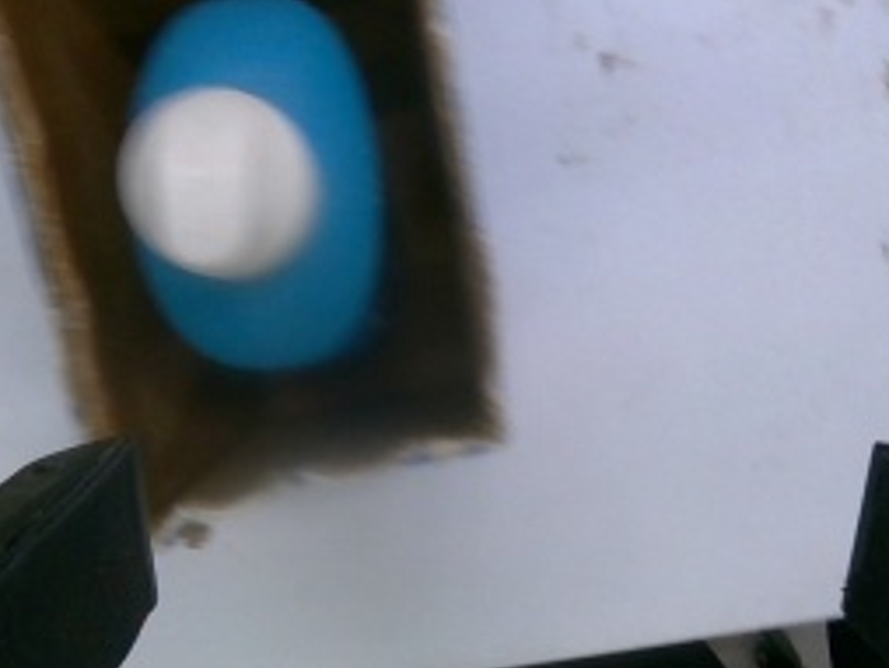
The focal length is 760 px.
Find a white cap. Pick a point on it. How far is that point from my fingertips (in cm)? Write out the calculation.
Where the fingertips would meet: pixel (485, 467), depth ~ 11.4 cm
White cap: pixel (215, 173), depth ~ 13.0 cm
Forward = object depth - fingertip depth = 13.0 - 11.4 = 1.6 cm
Right of the fingertips ~ -4.5 cm
Down from the fingertips ~ -4.9 cm
Distance = sqrt(forward**2 + right**2 + down**2) = sqrt(1.6**2 + (-4.5)**2 + (-4.9)**2) = 6.8 cm
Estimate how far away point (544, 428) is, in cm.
33.5
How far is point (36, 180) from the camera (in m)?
0.168
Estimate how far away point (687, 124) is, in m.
0.314
